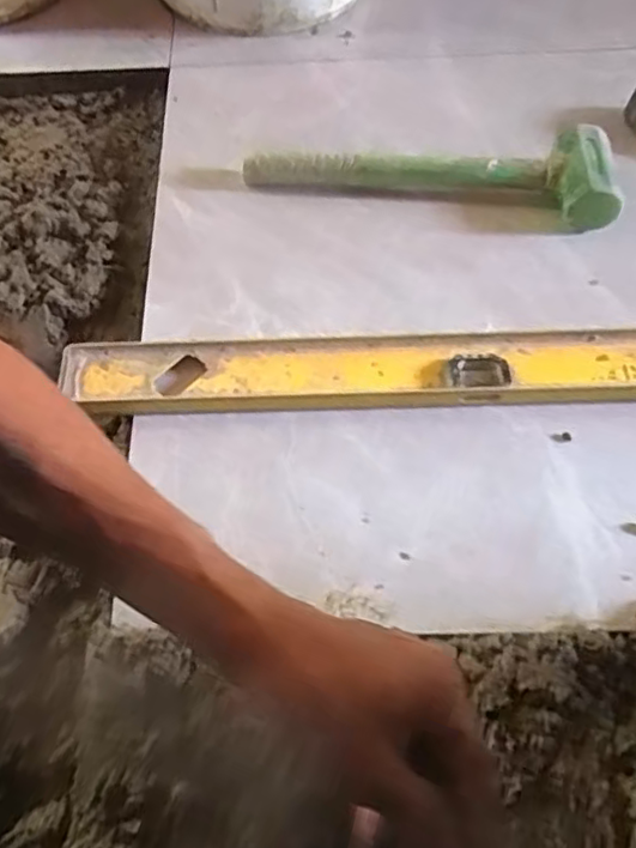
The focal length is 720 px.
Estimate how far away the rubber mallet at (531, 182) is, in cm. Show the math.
Edge pixels: (245, 185), (611, 149)
Actual span ≈ 32.7 cm
Apparent span = √((611 − 245)² + (185 − 149)²) = 368 px
Distance = focal length × actual span ÷ apparent span = 720 × 32.7 ÷ 368 = 64.0 cm
